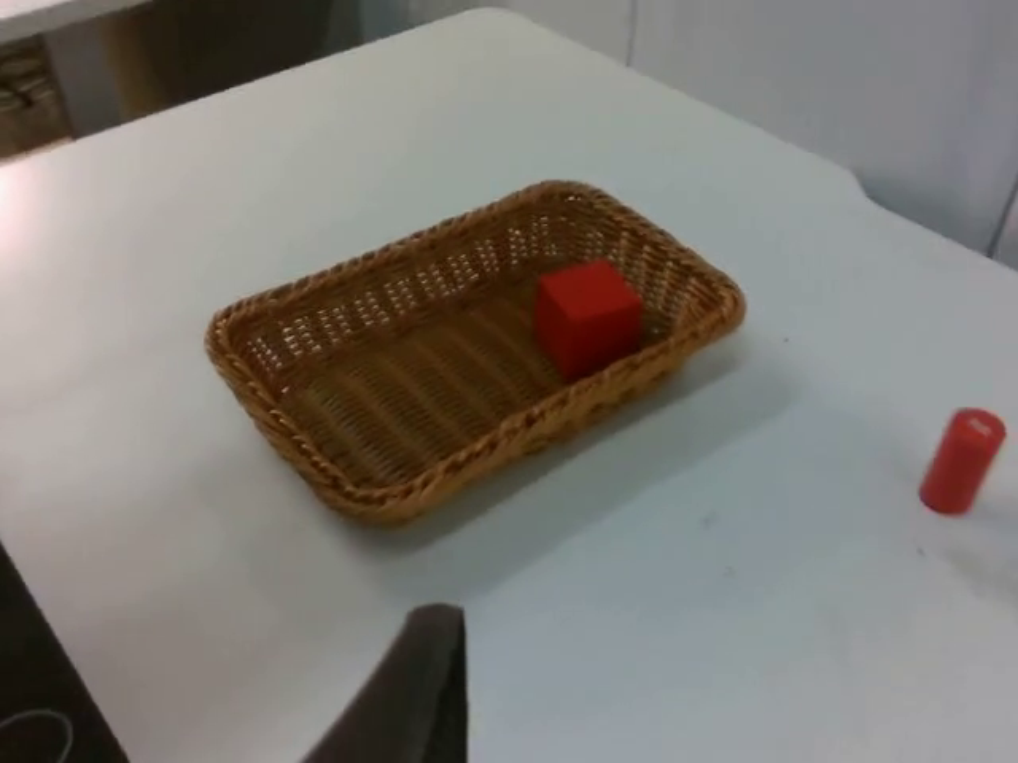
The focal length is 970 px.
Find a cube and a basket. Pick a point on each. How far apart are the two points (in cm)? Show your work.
Cube: pixel (589, 310), depth: about 57.9 cm
Basket: pixel (390, 372), depth: about 61.8 cm
Gap in the image plane: about 12.9 cm
Depth gap = 61.8 - 57.9 = 3.9 cm
Straight-line distance = sqrt(gap in the image plane^2 + depth gap^2) = sqrt(12.9^2 + 3.9^2) = 13.5 cm
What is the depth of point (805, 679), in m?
0.475
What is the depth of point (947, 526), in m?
0.546
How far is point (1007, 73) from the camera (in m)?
0.684
